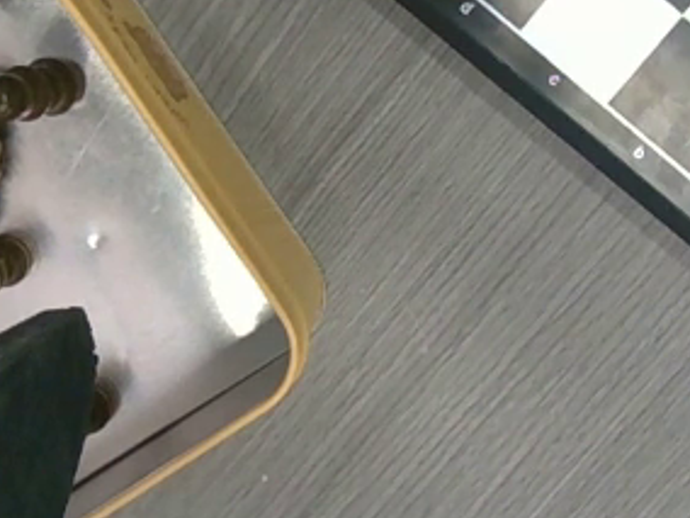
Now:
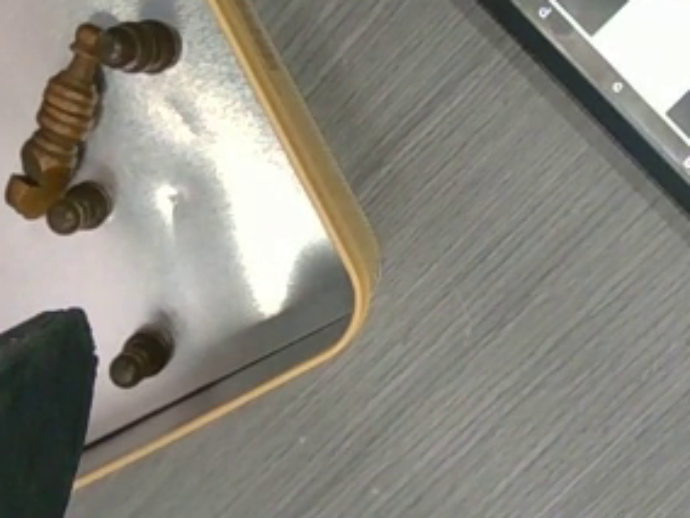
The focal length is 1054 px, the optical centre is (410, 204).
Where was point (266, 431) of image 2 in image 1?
[225, 473]
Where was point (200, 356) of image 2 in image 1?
[146, 403]
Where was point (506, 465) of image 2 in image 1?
[480, 483]
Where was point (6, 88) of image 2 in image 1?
out of view
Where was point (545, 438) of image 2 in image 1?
[518, 452]
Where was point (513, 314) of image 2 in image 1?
[471, 327]
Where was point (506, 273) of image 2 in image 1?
[458, 285]
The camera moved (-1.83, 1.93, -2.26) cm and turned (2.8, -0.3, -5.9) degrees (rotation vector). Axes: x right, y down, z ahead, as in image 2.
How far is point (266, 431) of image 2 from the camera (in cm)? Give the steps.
In image 1: (225, 473)
Lens distortion: small
Without the rotation = (225, 473) rotated by (-2.8, 0.3, 5.9) degrees = (199, 508)
Parallax in y = 508 - 431 = 77 px
Pixels from centre = 508 - 204 = 304 px
Depth = (focal length × move down - pixels from centre × move ahead) / parallax = (1054 × 1.93 - 304 × (-2.26)) / 77 = (2034.22 - (-687.04)) / 77 = 2721.26 / 77 = 35.3 cm
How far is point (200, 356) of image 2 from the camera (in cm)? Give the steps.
In image 1: (146, 403)
Lens distortion: small
Without the rotation = (146, 403) rotated by (-2.8, 0.3, 5.9) degrees = (127, 428)
Parallax in x = 127 - 200 = -73 px
Pixels from centre = 127 - 410 = -283 px
Depth = (focal length × move right - pixels from centre × move ahead) / parallax = (1054 × (-1.83) - (-283) × (-2.26)) / (-73) = (-1928.82 - 639.58) / (-73) = -2568.4 / (-73) = 35.2 cm
